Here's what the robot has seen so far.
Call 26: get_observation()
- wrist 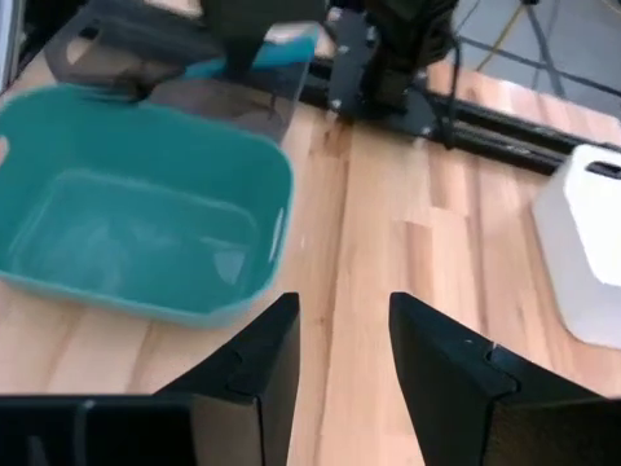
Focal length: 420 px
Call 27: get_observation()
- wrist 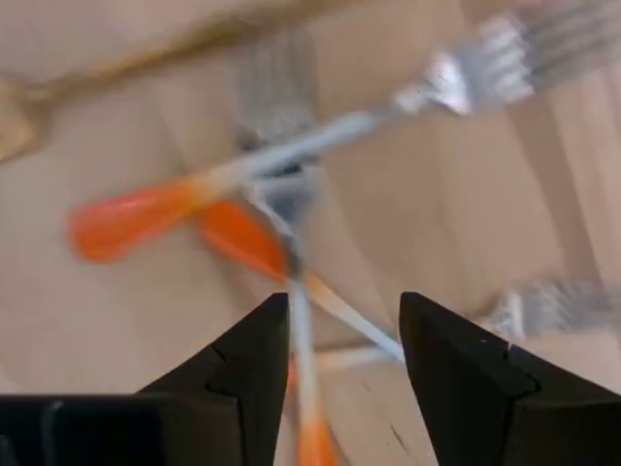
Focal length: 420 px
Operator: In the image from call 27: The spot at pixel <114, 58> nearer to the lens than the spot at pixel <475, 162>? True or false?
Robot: True
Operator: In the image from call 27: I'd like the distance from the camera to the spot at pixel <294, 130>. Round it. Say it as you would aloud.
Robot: Six inches
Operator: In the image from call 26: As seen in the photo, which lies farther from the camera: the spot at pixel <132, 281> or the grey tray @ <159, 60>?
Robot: The grey tray @ <159, 60>
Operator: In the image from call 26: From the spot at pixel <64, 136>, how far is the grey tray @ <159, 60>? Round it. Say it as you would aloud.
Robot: Seven inches
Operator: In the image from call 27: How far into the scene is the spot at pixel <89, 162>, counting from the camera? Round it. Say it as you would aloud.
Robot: Six inches
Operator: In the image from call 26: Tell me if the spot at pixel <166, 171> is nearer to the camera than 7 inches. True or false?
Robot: False
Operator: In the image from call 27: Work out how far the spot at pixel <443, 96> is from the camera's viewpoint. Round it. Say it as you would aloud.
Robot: Six inches
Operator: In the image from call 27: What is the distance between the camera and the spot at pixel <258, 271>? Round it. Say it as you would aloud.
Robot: Six inches
